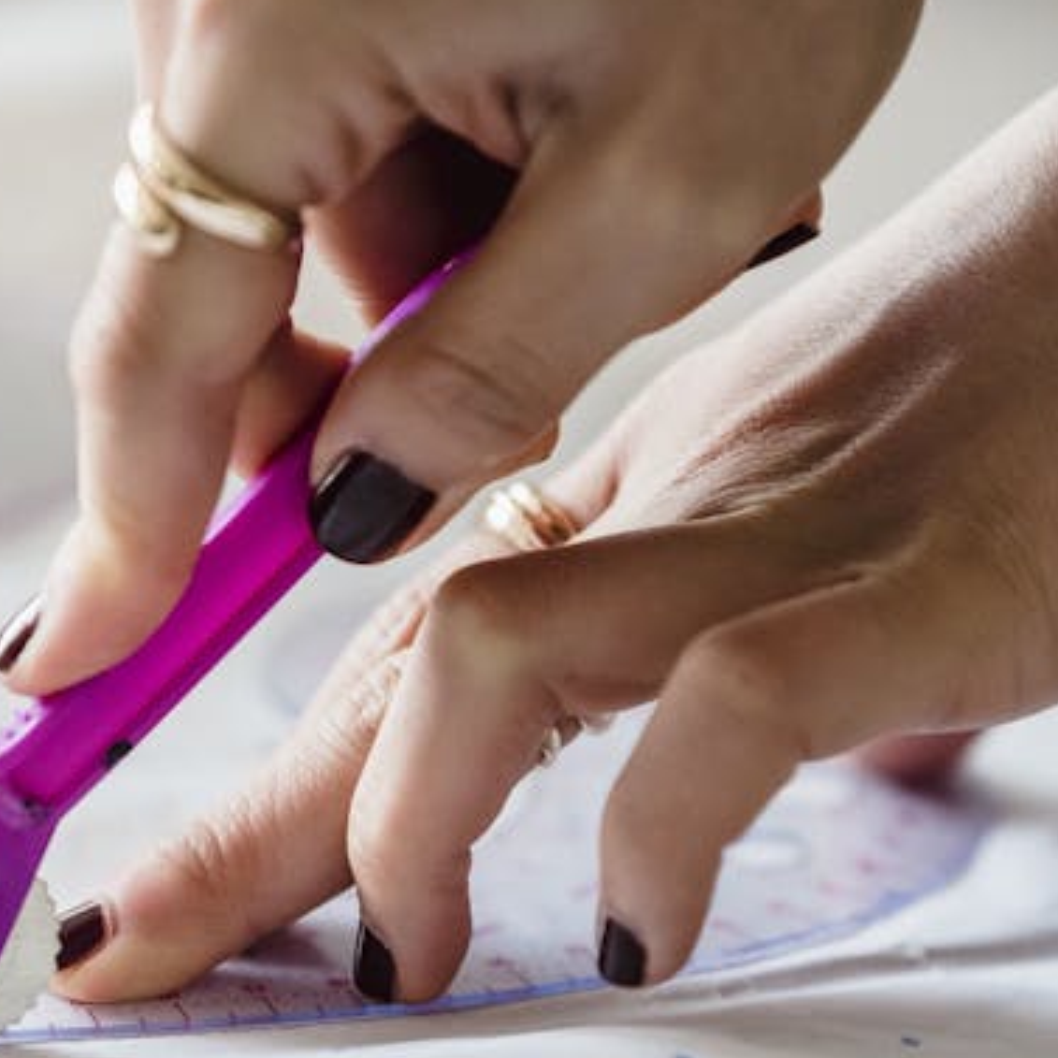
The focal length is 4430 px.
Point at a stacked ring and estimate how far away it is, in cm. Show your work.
Position in the image: (192, 200)
Opposite edges: (122, 166), (298, 251)
Apparent size = sqrt((298 - 122)^2 + (251 - 166)^2) = 195 px
True size: about 2.2 cm
Distance = focal length * true size / apparent size = 4430 * 2.2 / 195 = 50.0 cm
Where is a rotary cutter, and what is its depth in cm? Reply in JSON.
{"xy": [60, 750], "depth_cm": 54.1}
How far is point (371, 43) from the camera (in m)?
0.480
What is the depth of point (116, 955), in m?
0.553
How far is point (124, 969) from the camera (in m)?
0.554
